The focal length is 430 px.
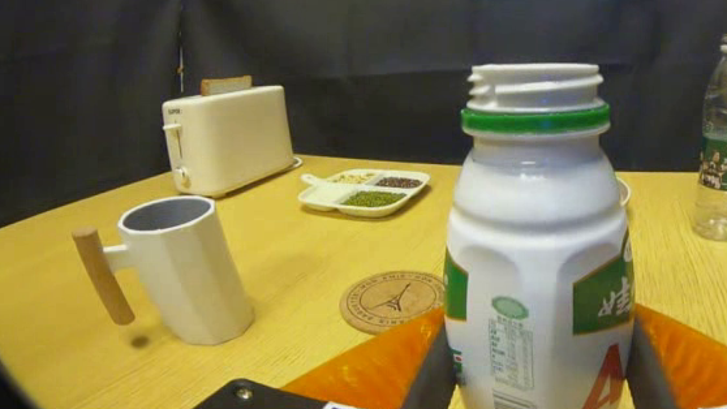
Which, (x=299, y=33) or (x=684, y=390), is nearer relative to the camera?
(x=684, y=390)

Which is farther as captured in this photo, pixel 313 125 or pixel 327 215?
pixel 313 125

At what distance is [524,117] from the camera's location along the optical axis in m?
0.090

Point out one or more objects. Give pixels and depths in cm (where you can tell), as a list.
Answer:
- white juice bottle [536,270]: 9.4 cm
- round brown coaster [391,301]: 30.4 cm
- white toaster [229,137]: 70.1 cm
- white cup [186,270]

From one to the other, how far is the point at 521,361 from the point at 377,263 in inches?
10.93

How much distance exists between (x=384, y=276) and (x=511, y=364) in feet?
0.764

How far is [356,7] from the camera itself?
2.973 feet

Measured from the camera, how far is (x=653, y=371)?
0.285 feet

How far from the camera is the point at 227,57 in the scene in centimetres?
119.0

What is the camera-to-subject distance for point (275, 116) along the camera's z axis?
2.590 ft

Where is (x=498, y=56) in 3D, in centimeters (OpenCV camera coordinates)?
(25.3, -33.5, 76.5)

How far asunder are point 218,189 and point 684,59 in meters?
0.870

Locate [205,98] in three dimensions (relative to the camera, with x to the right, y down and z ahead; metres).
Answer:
(-0.281, -0.180, 0.668)

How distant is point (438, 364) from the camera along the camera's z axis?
0.120m

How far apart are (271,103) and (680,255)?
714 millimetres

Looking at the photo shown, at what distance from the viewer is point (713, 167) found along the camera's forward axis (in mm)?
284

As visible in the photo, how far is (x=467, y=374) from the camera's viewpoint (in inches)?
4.86

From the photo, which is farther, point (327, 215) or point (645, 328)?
point (327, 215)
